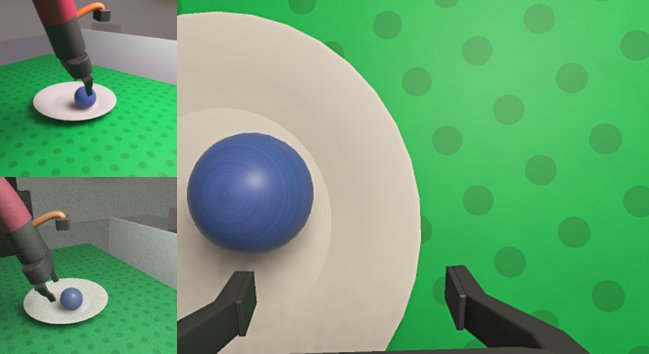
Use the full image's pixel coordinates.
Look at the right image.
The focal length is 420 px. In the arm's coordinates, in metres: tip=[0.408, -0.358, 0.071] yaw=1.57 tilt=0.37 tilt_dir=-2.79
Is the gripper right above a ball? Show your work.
Ball: pixel (250, 194)
Spot straight below the gripper: (370, 251)
Gap right in the image ≈ -0.051 m
Gap up in the image ≈ 0.034 m
Image right, in the arm's axes = (cos(yaw), sin(yaw)) = (cos(1.57), sin(1.57)) = (0.001, 1.000)
Image up, in the arm's axes = (-sin(yaw), cos(yaw)) = (-1.000, 0.001)
Move = gap right × image right + gap up × image up = -0.051 × (0.001, 1.000) + 0.034 × (-1.000, 0.001) = (-0.034, -0.051) m
Target = tip + move = (0.408, -0.358) + (-0.034, -0.051) = (0.374, -0.409) m
Distance to move = √((-0.034)² + (-0.051)²) = 0.061 m
Lined up (within 0.02 m)? 0.061 ≥ 0.02, so no
